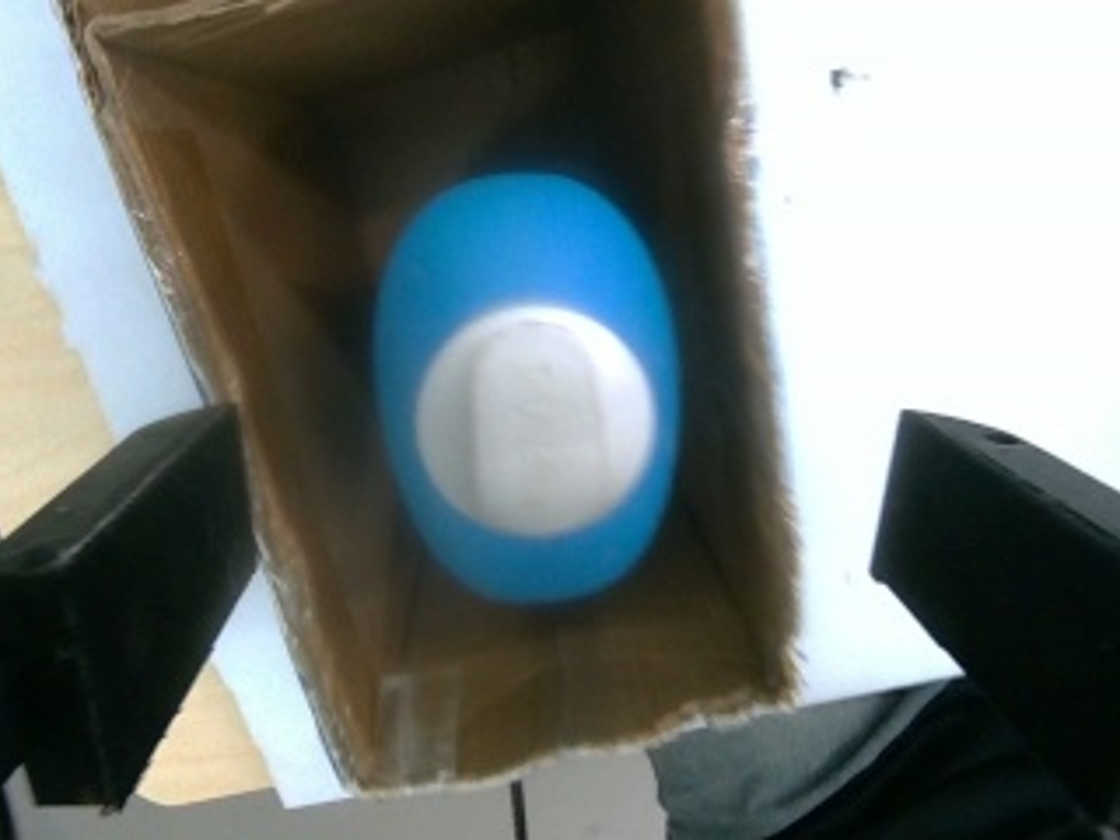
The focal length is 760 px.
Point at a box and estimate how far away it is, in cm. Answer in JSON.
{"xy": [582, 680], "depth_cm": 16.9}
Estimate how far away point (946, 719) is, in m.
0.434
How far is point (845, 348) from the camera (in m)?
0.294
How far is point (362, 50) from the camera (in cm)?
19.5
